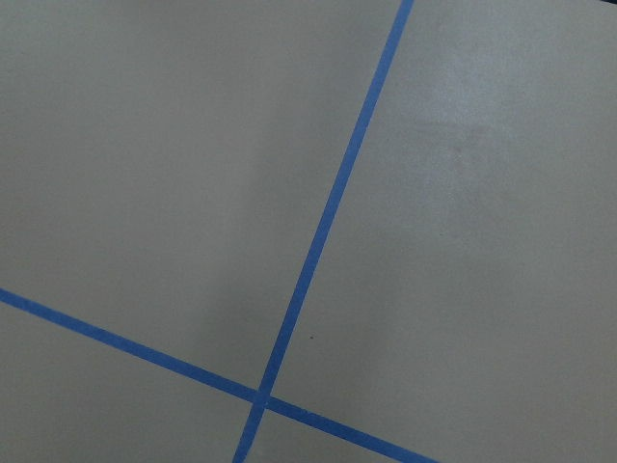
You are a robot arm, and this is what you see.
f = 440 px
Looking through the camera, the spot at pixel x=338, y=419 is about 13.3 inches away.
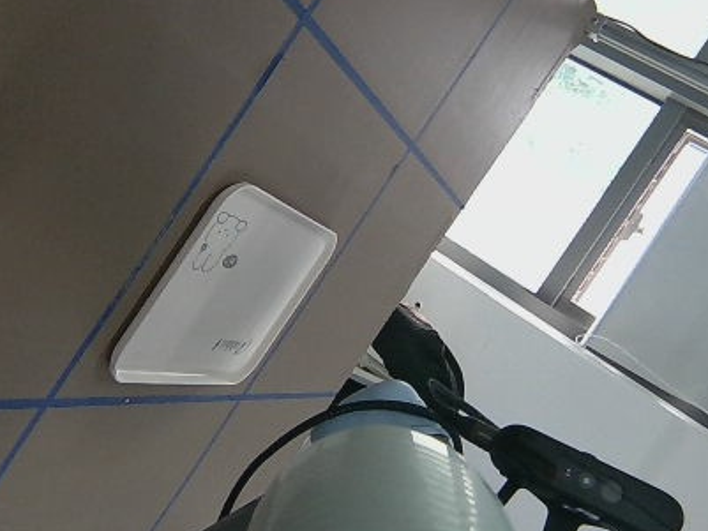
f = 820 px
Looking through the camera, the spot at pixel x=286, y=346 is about 44.0 inches away.
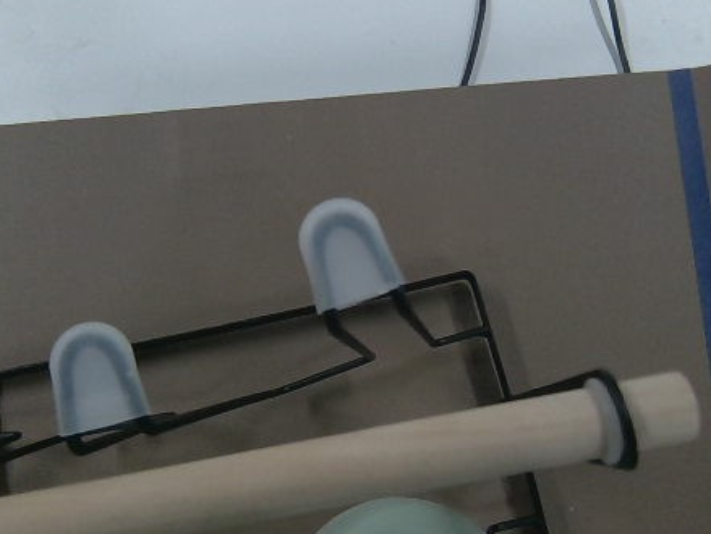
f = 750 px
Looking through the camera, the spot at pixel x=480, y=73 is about 18.2 inches away.
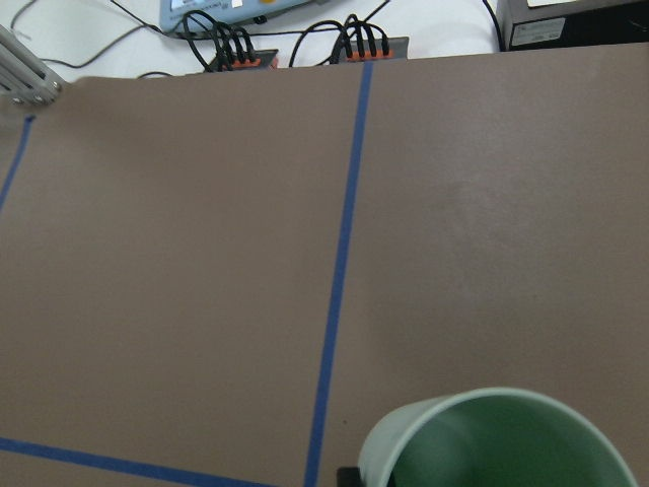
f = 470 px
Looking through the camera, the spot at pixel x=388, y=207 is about 16.8 inches away.
